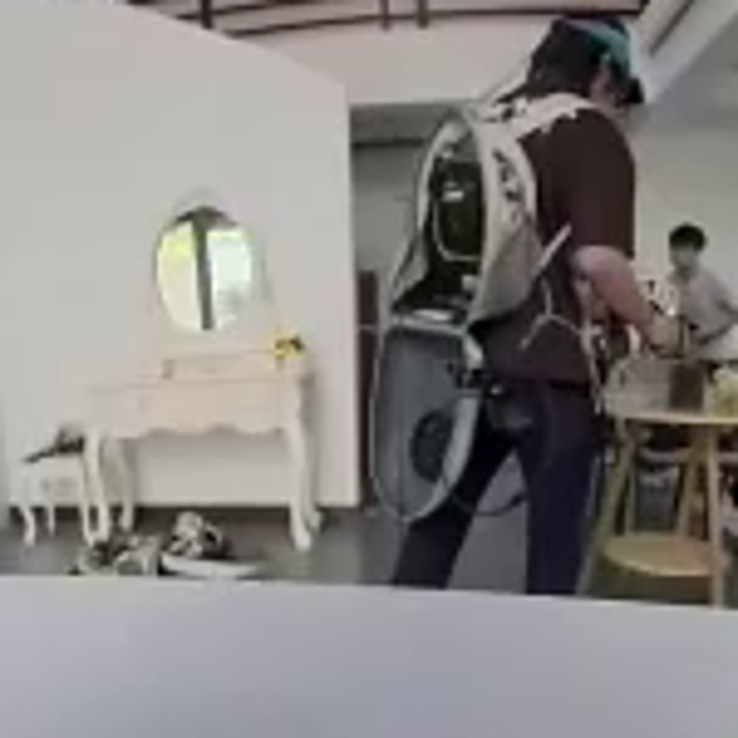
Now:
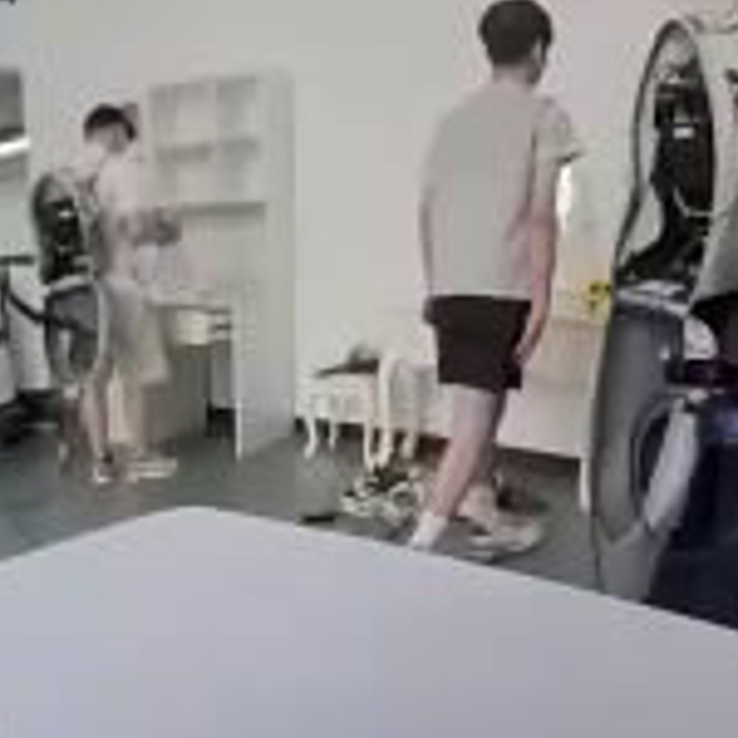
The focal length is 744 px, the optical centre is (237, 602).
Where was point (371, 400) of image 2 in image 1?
[83, 479]
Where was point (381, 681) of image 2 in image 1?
[97, 694]
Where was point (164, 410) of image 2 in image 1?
out of view
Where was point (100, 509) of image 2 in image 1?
out of view
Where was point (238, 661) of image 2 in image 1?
out of view
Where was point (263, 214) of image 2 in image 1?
out of view
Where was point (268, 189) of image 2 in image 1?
out of view
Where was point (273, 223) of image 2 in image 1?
out of view
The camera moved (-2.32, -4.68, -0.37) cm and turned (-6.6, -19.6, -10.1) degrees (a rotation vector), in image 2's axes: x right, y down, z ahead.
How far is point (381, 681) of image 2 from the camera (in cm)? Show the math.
Match in image 1: (97, 694)
Lens distortion: small
With the camera's turn undone = (97, 694) rotated by (6.6, 19.6, 10.1) degrees = (347, 604)
Disparity in y = 604 - 681 = -77 px
Pixels from centre = 604 - 602 = 2 px
Depth = (focal length * move down - pixels from centre * move ahead) / disparity = (744 * (-4.68) - 2 * (-0.37)) / (-77) = (-3481.92 - (-0.74)) / (-77) = -3481.18 / (-77) = 45.2 cm
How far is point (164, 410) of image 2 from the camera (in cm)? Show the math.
Match in image 1: out of view, so can't triangulate
Depth: about 423.0 cm
